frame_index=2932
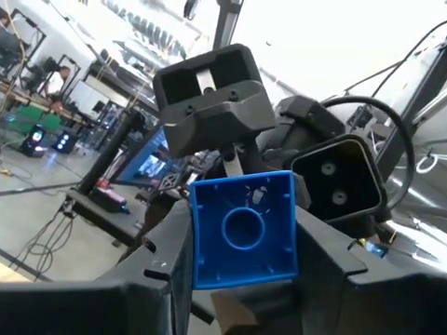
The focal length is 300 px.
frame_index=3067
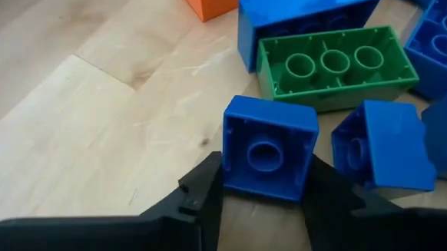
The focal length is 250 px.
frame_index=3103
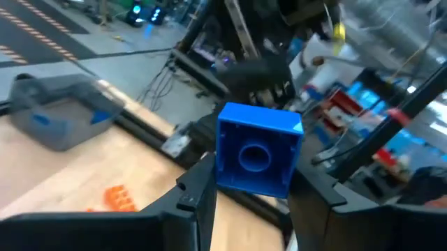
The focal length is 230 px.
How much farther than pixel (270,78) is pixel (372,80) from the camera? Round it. About 13 feet.
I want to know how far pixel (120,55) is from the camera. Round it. Roughly 10 feet.
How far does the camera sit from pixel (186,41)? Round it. 4 feet from the camera.
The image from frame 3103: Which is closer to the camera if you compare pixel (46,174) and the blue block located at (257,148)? Closer: the blue block located at (257,148)
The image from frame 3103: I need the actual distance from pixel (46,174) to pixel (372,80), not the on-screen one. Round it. roughly 16 feet
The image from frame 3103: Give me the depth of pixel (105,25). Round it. 12 feet.
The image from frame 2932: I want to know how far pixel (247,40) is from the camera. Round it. 12 feet from the camera.
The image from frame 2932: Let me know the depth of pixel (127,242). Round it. Depth: 4 feet.
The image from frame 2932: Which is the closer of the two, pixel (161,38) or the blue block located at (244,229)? The blue block located at (244,229), I think.
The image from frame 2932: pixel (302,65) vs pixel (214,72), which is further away Pixel (302,65), by depth.
